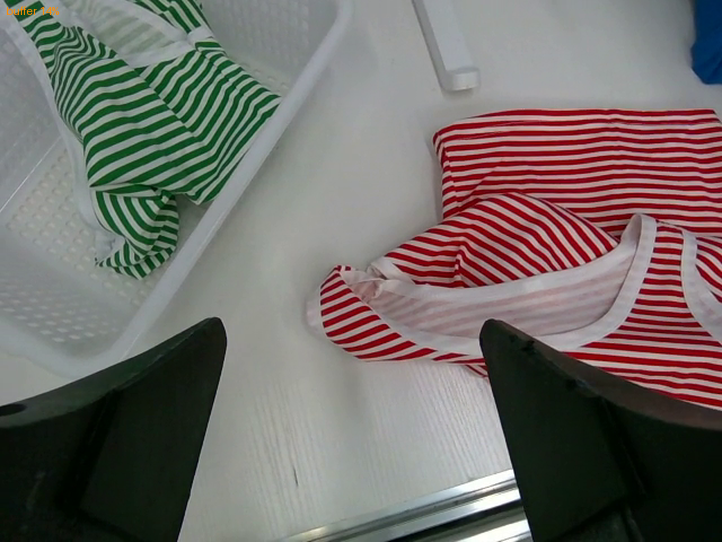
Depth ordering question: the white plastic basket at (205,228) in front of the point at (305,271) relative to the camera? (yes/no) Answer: yes
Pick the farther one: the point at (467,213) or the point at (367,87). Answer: point at (367,87)
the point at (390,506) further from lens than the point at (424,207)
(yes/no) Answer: no
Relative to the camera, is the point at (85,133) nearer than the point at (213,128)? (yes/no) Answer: yes
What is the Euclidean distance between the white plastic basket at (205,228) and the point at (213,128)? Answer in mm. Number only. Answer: 107
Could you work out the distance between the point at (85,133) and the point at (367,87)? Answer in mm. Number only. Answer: 255
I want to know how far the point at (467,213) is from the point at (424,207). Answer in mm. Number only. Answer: 45
